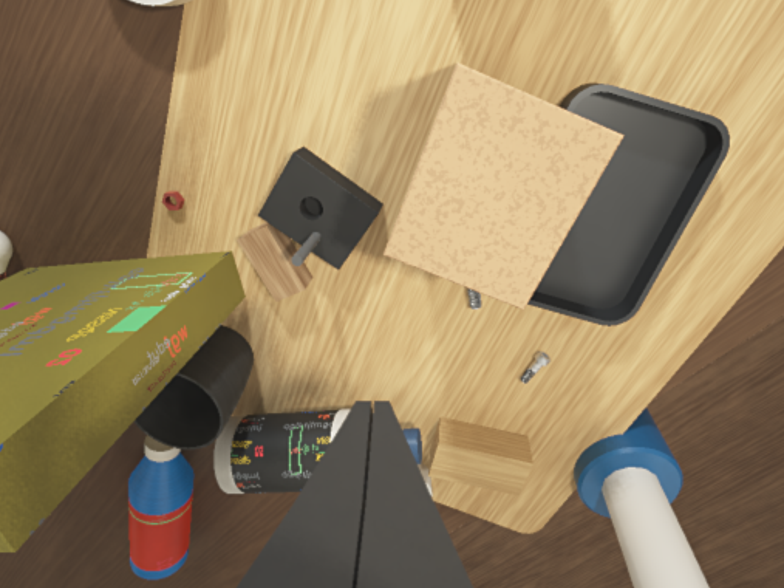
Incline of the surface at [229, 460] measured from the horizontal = 34 degrees
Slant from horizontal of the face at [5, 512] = 90 degrees
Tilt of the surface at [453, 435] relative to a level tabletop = 90 degrees
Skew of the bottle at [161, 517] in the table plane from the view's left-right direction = 76 degrees
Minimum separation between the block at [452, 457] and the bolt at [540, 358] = 6 centimetres
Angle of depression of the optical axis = 64 degrees
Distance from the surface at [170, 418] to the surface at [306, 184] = 22 centimetres
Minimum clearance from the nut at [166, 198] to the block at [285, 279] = 5 centimetres
